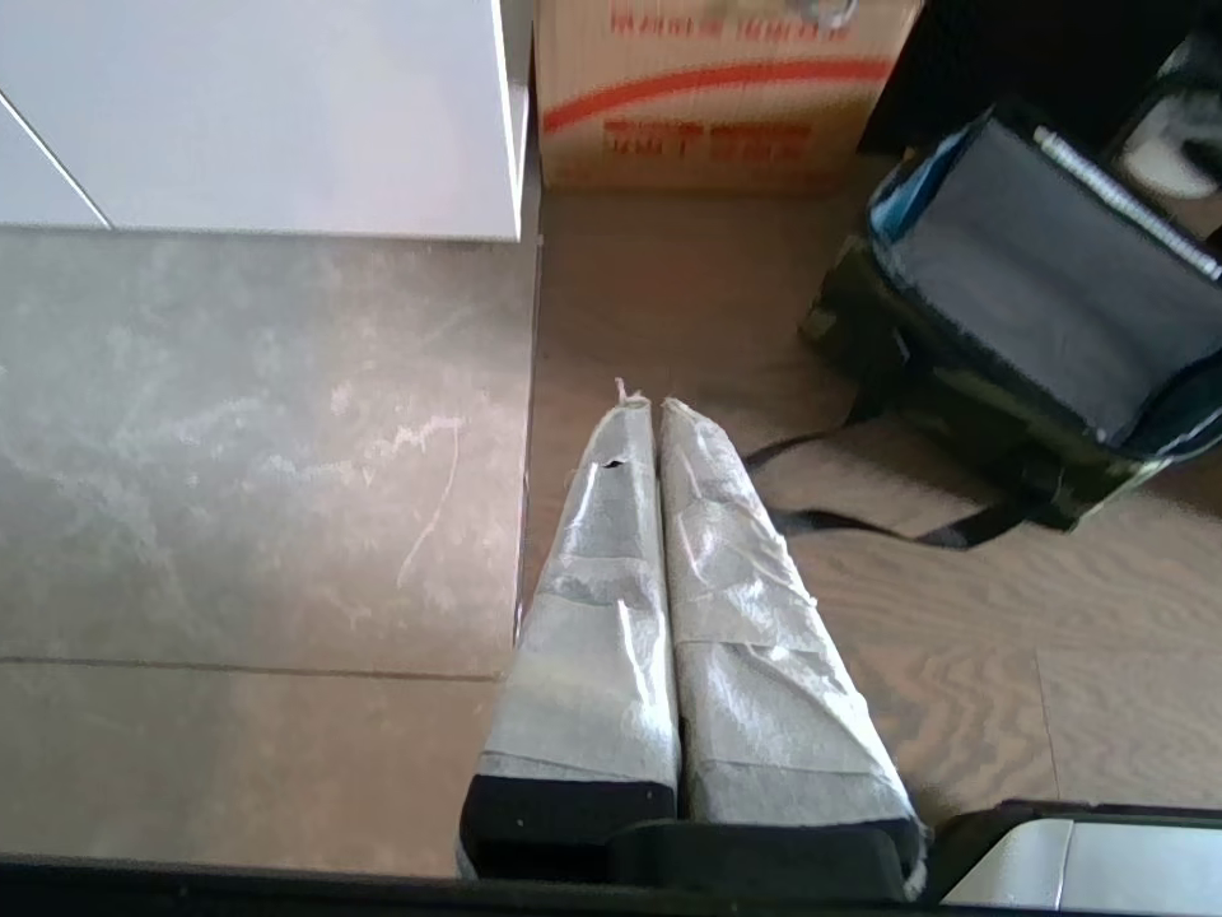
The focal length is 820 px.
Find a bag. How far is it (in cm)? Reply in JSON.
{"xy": [1029, 320], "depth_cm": 79.9}
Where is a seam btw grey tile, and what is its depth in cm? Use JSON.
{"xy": [192, 469], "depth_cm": 74.4}
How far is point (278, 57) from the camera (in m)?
0.528
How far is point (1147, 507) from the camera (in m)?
0.747
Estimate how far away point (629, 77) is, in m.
0.715
